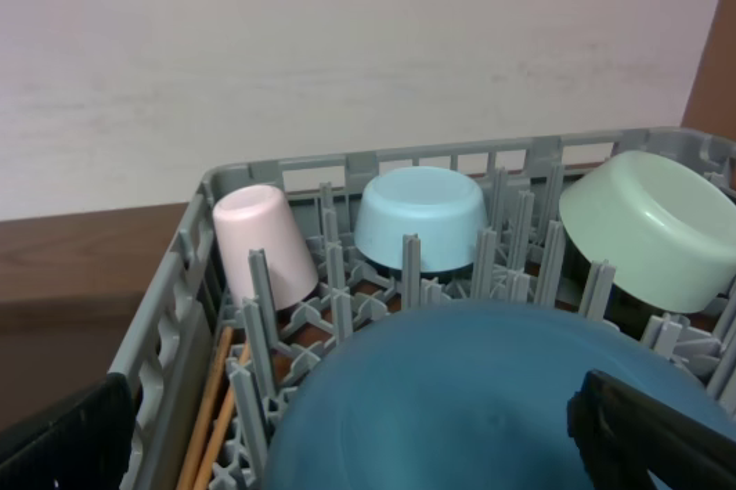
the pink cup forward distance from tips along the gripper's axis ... 0.235 m
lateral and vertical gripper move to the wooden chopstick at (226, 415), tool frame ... left: 0.074 m; down: 0.136 m
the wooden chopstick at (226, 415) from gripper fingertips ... 0.204 m
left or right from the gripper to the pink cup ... left
